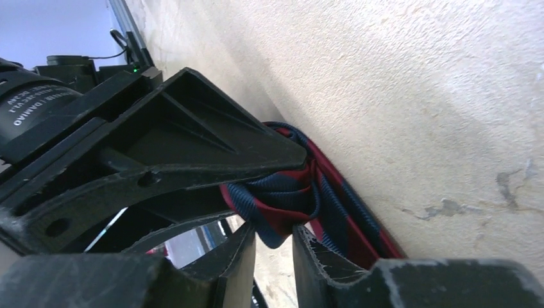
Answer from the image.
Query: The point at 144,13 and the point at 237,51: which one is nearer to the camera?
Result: the point at 237,51
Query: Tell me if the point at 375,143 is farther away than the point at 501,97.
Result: yes
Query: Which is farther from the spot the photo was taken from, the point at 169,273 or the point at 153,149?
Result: the point at 153,149
